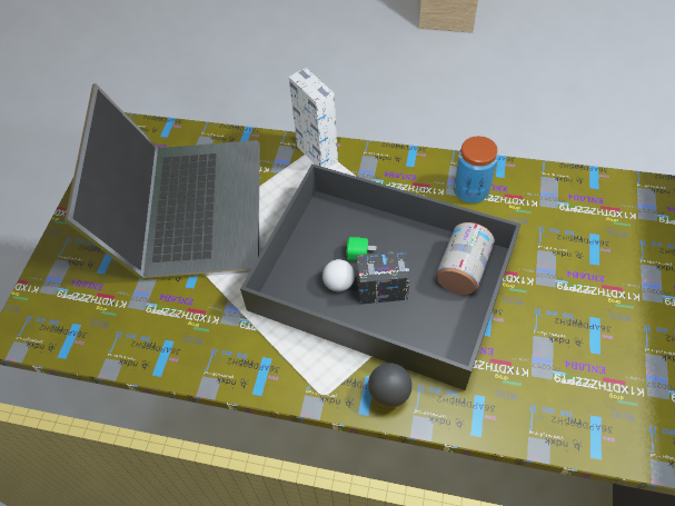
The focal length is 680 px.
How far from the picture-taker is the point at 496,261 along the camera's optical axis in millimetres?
1239

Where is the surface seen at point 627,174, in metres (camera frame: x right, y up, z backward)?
(0.566, 0.154, -1.349)

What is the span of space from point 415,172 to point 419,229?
0.477 ft

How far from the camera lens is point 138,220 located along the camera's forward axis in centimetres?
127.4

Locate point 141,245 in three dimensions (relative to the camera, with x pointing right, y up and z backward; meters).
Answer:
(-0.368, 0.015, -1.261)

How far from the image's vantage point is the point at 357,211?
131.5 cm

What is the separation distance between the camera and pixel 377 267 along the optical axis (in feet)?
3.78

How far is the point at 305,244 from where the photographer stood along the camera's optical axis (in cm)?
127.7

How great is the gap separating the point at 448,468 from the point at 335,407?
2.355 ft

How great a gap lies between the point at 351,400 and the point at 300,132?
55.6 centimetres

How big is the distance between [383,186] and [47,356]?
0.67 m

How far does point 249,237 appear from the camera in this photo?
1280 millimetres

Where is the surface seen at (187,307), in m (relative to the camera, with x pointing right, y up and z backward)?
(-0.271, -0.098, -1.215)

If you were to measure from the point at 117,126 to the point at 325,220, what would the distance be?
44.1cm

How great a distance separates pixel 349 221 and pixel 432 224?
0.510 feet

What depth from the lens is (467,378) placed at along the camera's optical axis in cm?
106.8

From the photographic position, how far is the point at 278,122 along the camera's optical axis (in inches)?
94.27

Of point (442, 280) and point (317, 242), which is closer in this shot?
point (442, 280)

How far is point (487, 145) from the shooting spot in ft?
4.08
